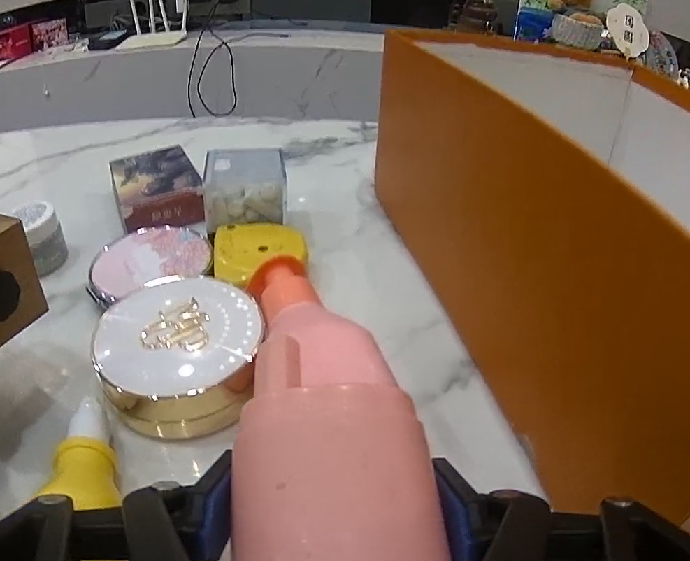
Q: Find the depth of pixel (313, 115). Use cm. No need to be exact.
A: 138 centimeters
Q: Find the depth of pixel (444, 348). Use cm. No need to be exact.
A: 24 centimeters
Q: Find the depth of pixel (642, 275). Use cm. No need to be exact.
A: 12 centimeters
Q: Find the depth of pixel (199, 162). Use cm. No need to be exact.
A: 41 centimeters
Q: Find the depth of pixel (389, 8). Use cm. No need to be exact.
A: 145 centimeters
Q: Find the depth of pixel (685, 453). Use cm. No need to be exact.
A: 11 centimeters
Q: Would you say pixel (644, 230) lies more than 20 centimeters from where the camera is? Yes or no?
A: no
Q: I'm wondering how far pixel (642, 275) is from pixel (313, 115). Use cm. No need to be exact.
A: 134 centimeters
